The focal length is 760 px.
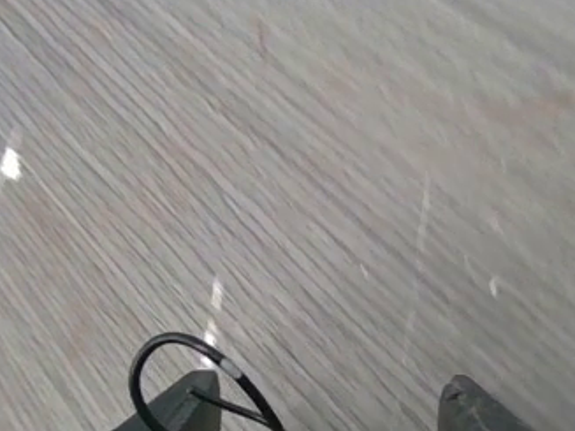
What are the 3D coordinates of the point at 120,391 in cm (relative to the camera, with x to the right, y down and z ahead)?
(-4.5, 4.8, 20.4)

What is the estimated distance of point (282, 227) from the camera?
0.207 meters

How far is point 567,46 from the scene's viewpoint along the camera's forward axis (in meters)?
0.197

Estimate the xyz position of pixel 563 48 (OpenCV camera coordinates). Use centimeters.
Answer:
(7.2, -4.3, 19.7)

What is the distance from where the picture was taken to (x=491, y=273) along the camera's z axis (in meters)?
0.177

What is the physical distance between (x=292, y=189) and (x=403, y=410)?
0.070m

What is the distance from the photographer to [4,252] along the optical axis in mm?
245

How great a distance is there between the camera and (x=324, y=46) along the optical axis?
0.755 feet

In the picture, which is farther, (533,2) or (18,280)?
(18,280)

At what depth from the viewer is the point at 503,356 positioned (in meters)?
0.167

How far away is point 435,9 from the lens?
0.220 metres

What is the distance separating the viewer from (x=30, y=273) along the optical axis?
9.29 inches

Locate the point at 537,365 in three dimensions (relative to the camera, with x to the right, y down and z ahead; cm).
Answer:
(5.6, 3.3, 16.3)

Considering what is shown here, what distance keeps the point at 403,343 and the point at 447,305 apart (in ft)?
0.046

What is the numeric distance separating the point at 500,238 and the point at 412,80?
0.055 meters

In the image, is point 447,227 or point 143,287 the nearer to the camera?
point 447,227

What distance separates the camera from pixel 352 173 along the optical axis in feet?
0.675

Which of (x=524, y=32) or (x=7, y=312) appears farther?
(x=7, y=312)

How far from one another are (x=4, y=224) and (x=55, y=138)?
0.033 meters

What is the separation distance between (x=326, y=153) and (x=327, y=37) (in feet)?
0.131

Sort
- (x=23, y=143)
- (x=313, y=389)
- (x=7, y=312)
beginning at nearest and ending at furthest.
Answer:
(x=313, y=389) < (x=7, y=312) < (x=23, y=143)

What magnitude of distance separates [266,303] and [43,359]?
7.0cm

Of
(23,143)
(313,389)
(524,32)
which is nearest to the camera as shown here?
(313,389)
